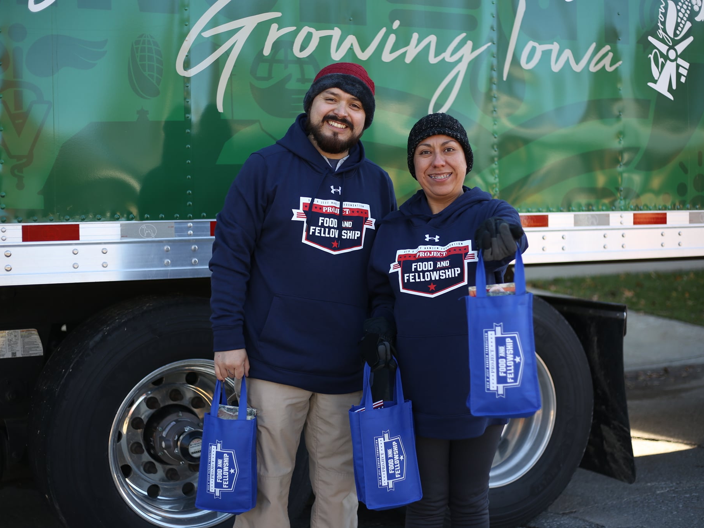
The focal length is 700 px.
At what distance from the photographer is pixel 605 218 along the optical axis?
352cm

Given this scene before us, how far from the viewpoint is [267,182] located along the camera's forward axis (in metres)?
2.52

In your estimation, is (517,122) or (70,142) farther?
(517,122)

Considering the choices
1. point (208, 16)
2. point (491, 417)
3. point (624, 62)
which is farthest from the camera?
point (624, 62)

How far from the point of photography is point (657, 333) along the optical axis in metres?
8.67

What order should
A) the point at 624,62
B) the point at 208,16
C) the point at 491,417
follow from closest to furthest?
the point at 491,417, the point at 208,16, the point at 624,62

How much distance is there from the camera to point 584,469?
4253 millimetres

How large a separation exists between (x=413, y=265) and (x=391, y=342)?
0.27 m

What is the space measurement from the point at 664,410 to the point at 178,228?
4321 mm

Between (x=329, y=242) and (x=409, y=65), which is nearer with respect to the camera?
(x=329, y=242)

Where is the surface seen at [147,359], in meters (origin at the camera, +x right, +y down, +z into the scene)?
(-0.86, 0.40, 2.95)

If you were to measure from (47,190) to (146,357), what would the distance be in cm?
78

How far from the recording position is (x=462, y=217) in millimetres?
2405

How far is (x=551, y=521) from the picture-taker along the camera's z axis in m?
3.59

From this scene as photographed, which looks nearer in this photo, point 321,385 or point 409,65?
point 321,385

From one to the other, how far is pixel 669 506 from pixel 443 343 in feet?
7.08

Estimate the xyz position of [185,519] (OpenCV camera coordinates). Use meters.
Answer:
(-0.73, 1.12, 3.07)

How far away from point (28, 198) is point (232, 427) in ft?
3.91

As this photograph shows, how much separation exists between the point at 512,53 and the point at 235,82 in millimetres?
1325

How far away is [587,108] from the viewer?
345cm

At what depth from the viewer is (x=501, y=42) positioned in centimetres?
331

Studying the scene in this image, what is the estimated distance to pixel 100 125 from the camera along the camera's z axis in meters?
2.76

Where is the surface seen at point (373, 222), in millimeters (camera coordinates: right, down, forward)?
(82, -155, 2639)
